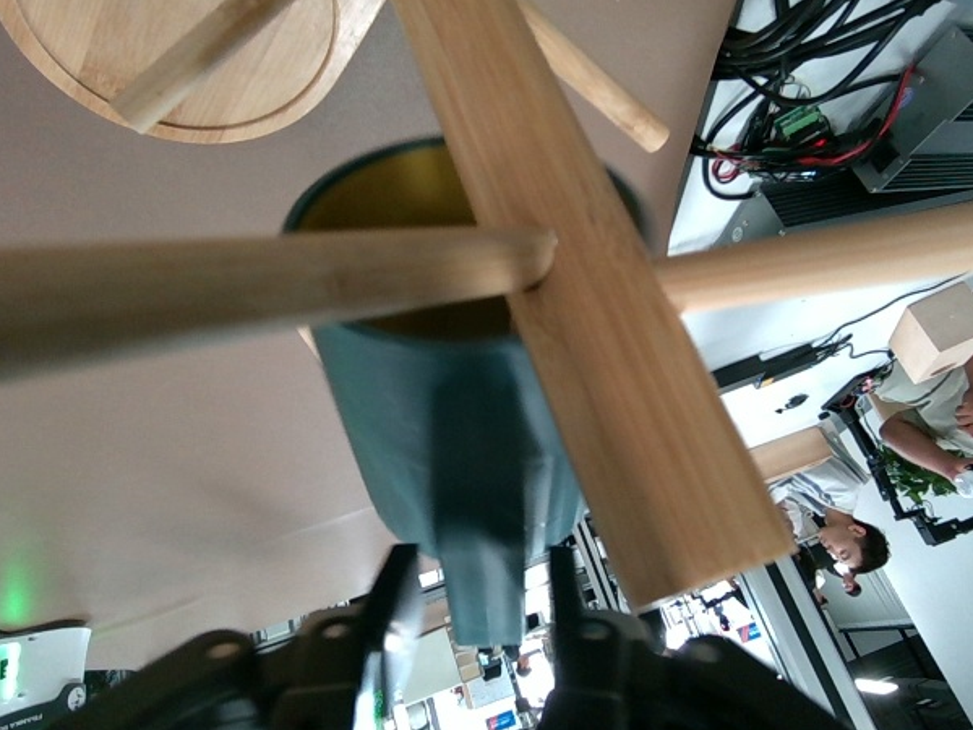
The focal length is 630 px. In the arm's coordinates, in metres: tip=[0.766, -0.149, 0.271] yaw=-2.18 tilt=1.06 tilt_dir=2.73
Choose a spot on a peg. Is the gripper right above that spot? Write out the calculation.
Peg: at (271, 279)
Where the gripper would land: (481, 604)
Error right in the image: about -0.007 m
Error up in the image: about 0.122 m
Image right, in the arm's axes = (cos(yaw), sin(yaw)) = (cos(-2.18), sin(-2.18)) = (-0.572, -0.820)
Image up, in the arm's axes = (-sin(yaw), cos(yaw)) = (0.820, -0.572)
Move = error right * image right + error up * image up = -0.007 * (-0.572, -0.820) + 0.122 * (0.820, -0.572) = (0.104, -0.064) m
New position = tip + move = (0.766, -0.149) + (0.104, -0.064) = (0.870, -0.213) m
Length of the move = sqrt(0.104^2 + (-0.064)^2) = 0.122 m
Lined up (within 0.02 m)? 0.122 >= 0.02, so no
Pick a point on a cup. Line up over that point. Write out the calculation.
Cup: at (435, 427)
Where the gripper would land: (481, 604)
Error right in the image: about 0.004 m
Error up in the image: about 0.071 m
Image right, in the arm's axes = (cos(yaw), sin(yaw)) = (cos(-2.18), sin(-2.18)) = (-0.572, -0.820)
Image up, in the arm's axes = (-sin(yaw), cos(yaw)) = (0.820, -0.572)
Move = error right * image right + error up * image up = 0.004 * (-0.572, -0.820) + 0.071 * (0.820, -0.572) = (0.056, -0.044) m
New position = tip + move = (0.766, -0.149) + (0.056, -0.044) = (0.822, -0.193) m
Length of the move = sqrt(0.056^2 + (-0.044)^2) = 0.071 m
Lined up before the move (within 0.02 m)? 0.071 >= 0.02, so no
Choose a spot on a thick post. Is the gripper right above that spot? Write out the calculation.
Thick post: at (565, 296)
Where the gripper would land: (481, 604)
Error right in the image: about 0.029 m
Error up in the image: about 0.093 m
Image right, in the arm's axes = (cos(yaw), sin(yaw)) = (cos(-2.18), sin(-2.18)) = (-0.572, -0.820)
Image up, in the arm's axes = (-sin(yaw), cos(yaw)) = (0.820, -0.572)
Move = error right * image right + error up * image up = 0.029 * (-0.572, -0.820) + 0.093 * (0.820, -0.572) = (0.060, -0.077) m
New position = tip + move = (0.766, -0.149) + (0.060, -0.077) = (0.826, -0.226) m
Length of the move = sqrt(0.060^2 + (-0.077)^2) = 0.098 m
Lined up (within 0.02 m)? 0.098 >= 0.02, so no
